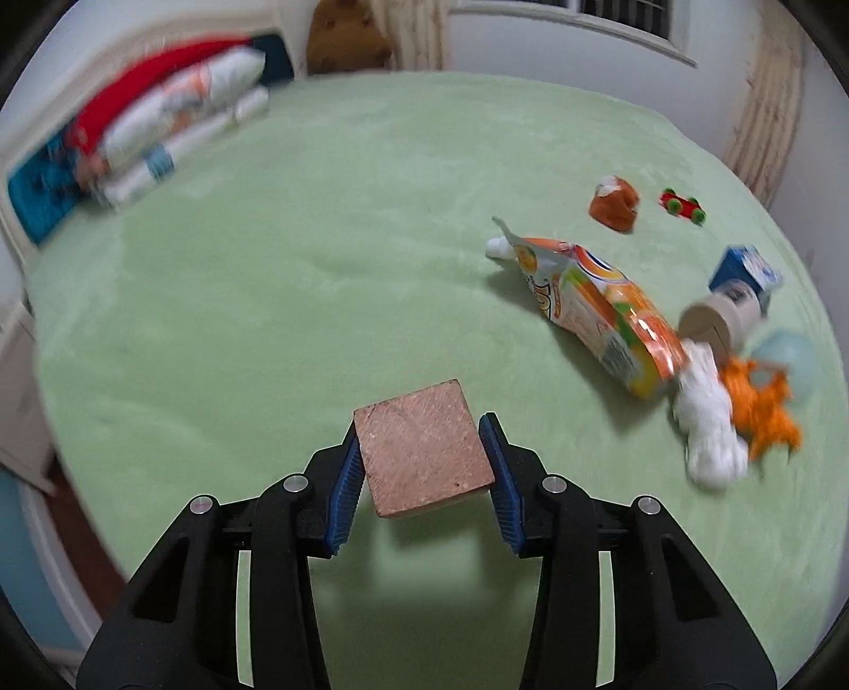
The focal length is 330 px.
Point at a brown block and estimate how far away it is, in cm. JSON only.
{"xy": [419, 444], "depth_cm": 9.6}
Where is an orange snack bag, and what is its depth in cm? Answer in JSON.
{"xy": [579, 291], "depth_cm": 17.0}
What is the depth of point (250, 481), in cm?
14.7
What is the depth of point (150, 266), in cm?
29.9
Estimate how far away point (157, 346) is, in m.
0.21
